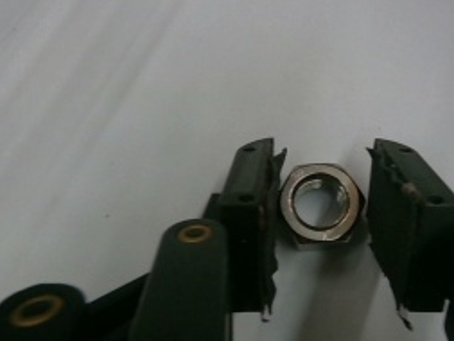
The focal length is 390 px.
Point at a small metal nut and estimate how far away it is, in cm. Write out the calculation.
Location: (311, 176)
Edge pixels: (316, 164), (328, 243)
Size in pixels = sqrt((328 - 316)**2 + (243 - 164)**2) = 80 px
Real size ~ 1.9 cm
Depth = focal length * real size / size in pixels = 390 * 1.9 / 80 = 9.3 cm
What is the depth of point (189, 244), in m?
0.065
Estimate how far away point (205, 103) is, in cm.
12.3
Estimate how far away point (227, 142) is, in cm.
11.8
